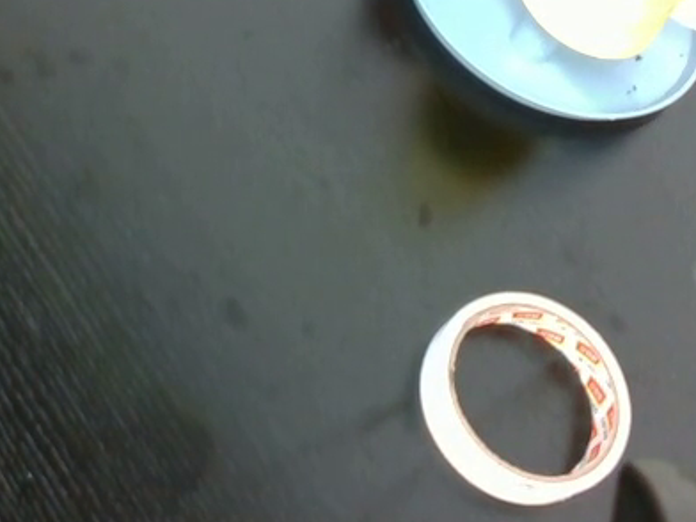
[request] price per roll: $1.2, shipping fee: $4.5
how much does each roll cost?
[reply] $1.2 per roll
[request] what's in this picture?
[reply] a roll of tape lies on a dark surface, with part of a light blue round dish-like object holding something pale yellow at the top right.
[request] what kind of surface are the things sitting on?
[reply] they're on a dark grey, slightly stained surface.
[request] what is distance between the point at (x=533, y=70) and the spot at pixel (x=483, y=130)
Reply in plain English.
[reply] Around 0.050 m.
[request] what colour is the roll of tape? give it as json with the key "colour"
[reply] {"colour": "white"}
